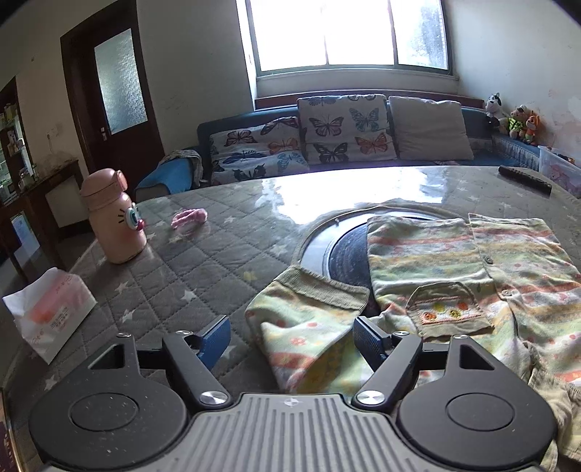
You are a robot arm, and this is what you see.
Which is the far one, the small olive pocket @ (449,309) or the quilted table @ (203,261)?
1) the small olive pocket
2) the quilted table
2)
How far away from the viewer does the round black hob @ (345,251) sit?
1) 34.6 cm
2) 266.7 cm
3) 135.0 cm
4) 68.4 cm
1)
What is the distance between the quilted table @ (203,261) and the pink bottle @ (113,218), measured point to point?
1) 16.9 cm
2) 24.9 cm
1)
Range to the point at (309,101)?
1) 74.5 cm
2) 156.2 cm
2)
